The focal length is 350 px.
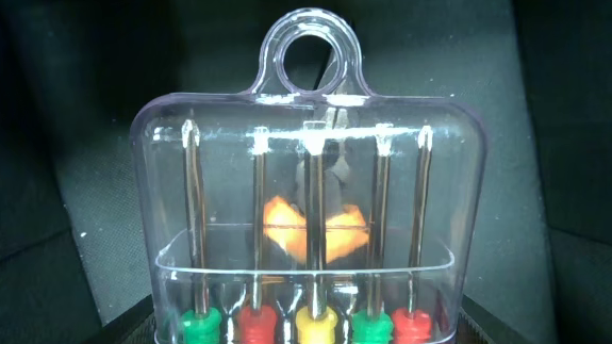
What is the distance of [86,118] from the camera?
121 mm

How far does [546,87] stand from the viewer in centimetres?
11.6

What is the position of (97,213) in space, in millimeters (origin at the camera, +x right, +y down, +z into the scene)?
(-75, 15, 125)

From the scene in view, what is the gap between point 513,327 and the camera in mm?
141

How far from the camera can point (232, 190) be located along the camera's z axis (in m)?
0.06

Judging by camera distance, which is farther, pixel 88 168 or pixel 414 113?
pixel 88 168

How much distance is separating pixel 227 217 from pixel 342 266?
0.02 metres

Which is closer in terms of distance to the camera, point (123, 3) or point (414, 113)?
point (414, 113)

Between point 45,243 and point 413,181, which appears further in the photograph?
point 45,243

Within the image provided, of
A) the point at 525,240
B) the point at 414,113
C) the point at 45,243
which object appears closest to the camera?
the point at 414,113

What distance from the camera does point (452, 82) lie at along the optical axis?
0.13 meters

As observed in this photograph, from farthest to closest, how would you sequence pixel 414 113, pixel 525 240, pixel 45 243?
1. pixel 525 240
2. pixel 45 243
3. pixel 414 113

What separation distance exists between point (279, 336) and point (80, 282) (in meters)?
0.09

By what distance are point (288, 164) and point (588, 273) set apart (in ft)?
0.39

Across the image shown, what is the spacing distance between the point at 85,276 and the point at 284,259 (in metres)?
0.10

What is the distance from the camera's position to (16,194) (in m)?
0.10

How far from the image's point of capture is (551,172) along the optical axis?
12.2 cm

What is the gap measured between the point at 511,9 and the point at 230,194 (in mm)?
128

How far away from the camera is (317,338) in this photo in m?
0.07

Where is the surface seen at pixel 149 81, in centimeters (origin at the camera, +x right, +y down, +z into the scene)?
(-5.5, -3.2, 12.1)

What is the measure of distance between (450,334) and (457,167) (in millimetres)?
37

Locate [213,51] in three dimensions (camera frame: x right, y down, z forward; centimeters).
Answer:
(-3.2, -4.2, 12.2)

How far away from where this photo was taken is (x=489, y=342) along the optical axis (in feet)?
0.21
